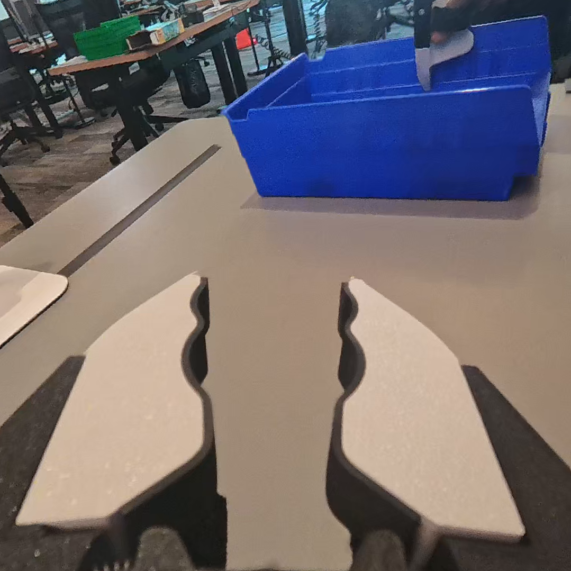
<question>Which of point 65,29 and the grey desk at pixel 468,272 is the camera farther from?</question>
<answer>point 65,29</answer>
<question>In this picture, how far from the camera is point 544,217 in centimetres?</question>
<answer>36.7</answer>
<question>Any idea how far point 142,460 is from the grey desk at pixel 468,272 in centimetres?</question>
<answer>31.2</answer>
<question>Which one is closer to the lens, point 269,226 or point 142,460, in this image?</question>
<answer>point 142,460</answer>
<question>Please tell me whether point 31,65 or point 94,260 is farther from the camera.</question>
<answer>point 31,65</answer>
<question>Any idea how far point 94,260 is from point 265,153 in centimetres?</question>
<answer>22.4</answer>
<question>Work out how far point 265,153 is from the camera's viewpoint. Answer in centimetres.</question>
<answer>45.9</answer>
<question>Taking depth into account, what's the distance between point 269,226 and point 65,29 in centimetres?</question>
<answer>329.4</answer>
